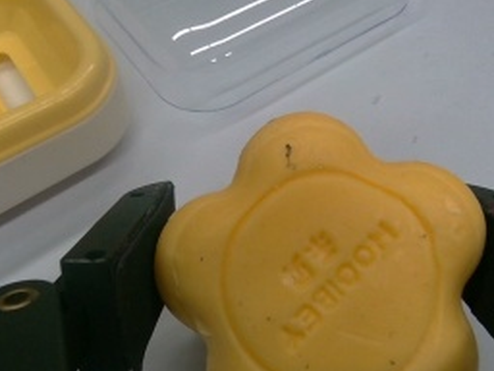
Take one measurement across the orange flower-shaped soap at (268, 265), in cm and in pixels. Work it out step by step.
Physical span: about 5.6 cm
Opposite edges: (157, 265), (475, 265)
Span in the image = 475 - 157 = 318 px
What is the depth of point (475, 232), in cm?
7.2
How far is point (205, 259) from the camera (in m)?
0.069
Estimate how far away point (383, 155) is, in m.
0.150
